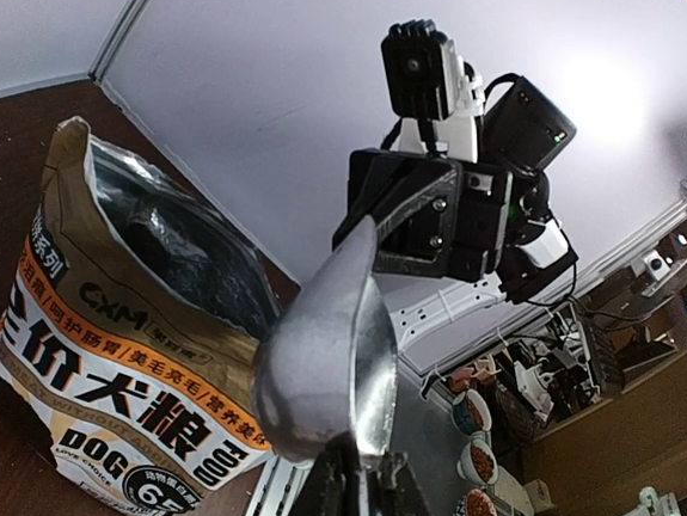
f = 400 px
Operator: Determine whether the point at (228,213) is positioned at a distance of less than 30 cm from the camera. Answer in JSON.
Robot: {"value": false}
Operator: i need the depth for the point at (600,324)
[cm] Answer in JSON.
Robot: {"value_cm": 66.0}
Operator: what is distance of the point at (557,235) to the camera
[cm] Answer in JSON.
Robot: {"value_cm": 45.3}
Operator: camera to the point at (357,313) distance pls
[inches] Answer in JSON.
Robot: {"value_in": 4.2}
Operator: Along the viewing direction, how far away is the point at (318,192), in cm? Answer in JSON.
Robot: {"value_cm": 75.3}
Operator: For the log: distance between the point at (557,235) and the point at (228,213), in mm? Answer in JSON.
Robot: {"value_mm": 591}
